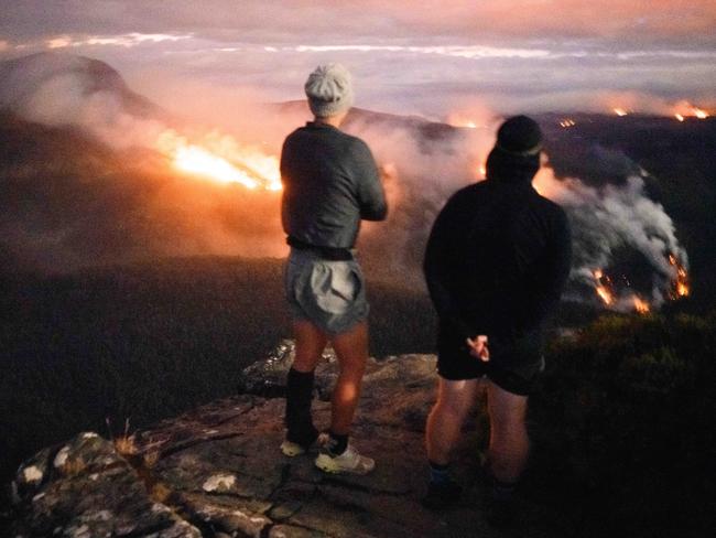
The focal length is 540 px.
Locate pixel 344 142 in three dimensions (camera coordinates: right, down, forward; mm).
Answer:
(-102, -933, 4004)

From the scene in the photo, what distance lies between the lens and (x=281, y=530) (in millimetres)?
4344

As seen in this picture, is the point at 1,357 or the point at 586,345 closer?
the point at 586,345

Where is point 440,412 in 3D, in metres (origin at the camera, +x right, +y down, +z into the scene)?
(0.62, 1.09, 4.11)

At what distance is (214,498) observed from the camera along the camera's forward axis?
4730mm

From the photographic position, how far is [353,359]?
4531 millimetres

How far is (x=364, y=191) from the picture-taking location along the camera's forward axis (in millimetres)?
4105

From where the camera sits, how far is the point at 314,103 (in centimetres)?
408

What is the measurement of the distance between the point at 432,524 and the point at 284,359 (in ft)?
22.5

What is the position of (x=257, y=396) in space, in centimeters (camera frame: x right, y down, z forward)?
(-165, 209, 888)

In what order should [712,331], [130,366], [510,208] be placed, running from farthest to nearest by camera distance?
[130,366]
[712,331]
[510,208]

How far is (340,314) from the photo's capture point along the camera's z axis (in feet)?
14.3

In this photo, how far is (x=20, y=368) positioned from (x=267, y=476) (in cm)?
7734

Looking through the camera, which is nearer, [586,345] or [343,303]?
[343,303]

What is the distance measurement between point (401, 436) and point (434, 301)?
2.79 metres

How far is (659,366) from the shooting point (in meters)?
4.59

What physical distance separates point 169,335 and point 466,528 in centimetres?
7768

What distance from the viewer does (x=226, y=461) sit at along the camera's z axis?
5367 millimetres

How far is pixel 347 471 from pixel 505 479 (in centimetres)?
155

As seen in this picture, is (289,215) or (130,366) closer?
(289,215)

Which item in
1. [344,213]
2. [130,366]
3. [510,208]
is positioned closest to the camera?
[510,208]

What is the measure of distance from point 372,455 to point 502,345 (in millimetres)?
2489

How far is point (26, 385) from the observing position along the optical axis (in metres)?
65.2
